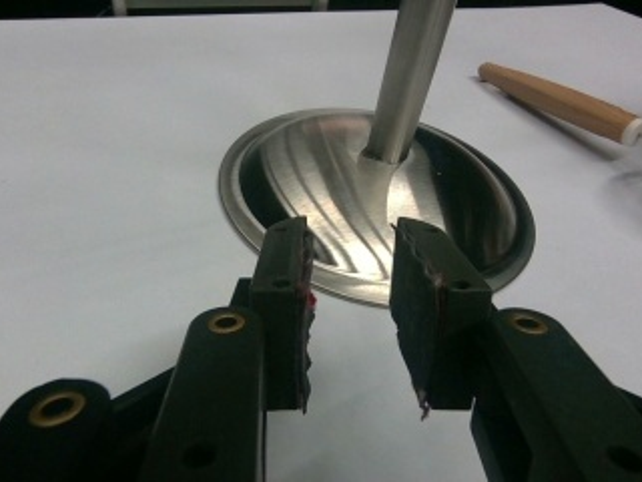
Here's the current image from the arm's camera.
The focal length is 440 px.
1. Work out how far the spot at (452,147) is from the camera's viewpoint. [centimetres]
23.7
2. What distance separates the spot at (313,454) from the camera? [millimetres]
116
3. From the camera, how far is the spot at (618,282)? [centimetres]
18.5
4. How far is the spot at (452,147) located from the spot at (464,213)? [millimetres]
57
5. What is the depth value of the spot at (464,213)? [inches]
7.7
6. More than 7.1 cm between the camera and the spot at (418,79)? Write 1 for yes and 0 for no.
1
